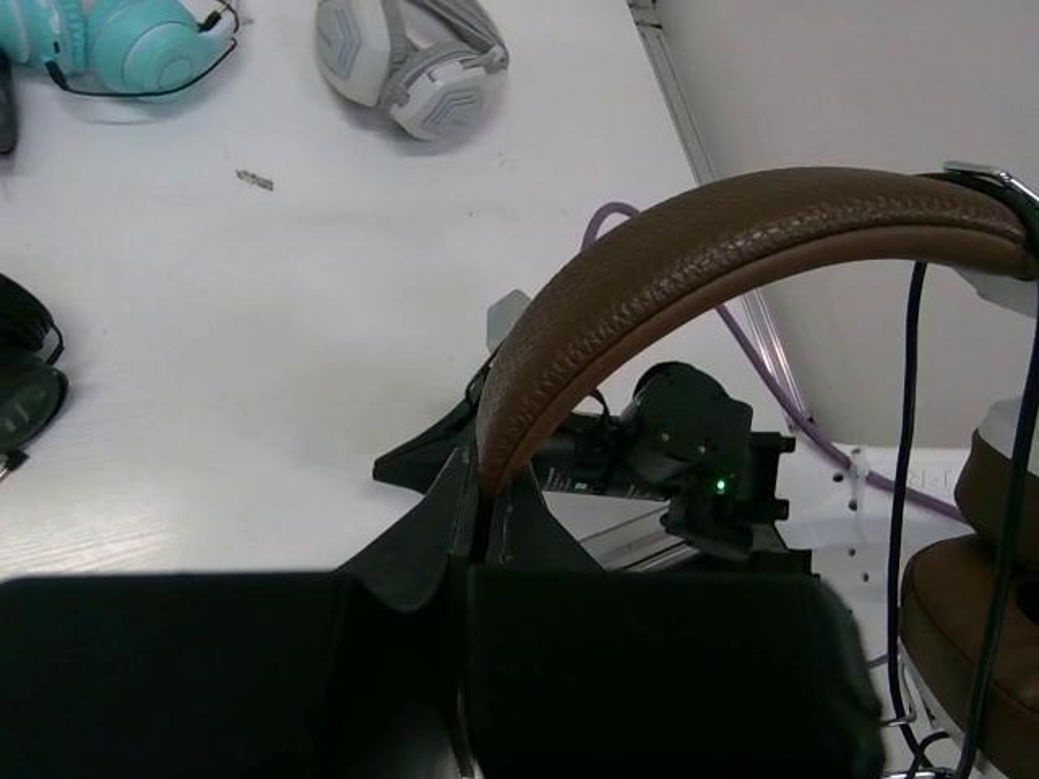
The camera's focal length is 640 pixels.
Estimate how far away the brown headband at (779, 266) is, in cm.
11.0
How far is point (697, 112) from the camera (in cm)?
89.1
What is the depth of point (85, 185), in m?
0.481
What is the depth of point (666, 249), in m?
0.106
